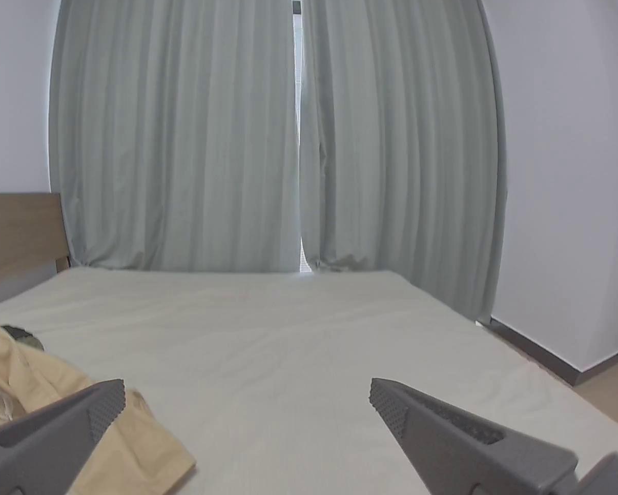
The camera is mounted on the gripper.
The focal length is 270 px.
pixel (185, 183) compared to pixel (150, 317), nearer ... pixel (150, 317)
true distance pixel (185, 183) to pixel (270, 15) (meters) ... 1.10
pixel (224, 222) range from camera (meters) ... 1.39
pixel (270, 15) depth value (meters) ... 1.21
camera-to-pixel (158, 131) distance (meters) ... 1.23
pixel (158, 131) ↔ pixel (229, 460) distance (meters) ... 1.50
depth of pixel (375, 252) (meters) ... 1.57
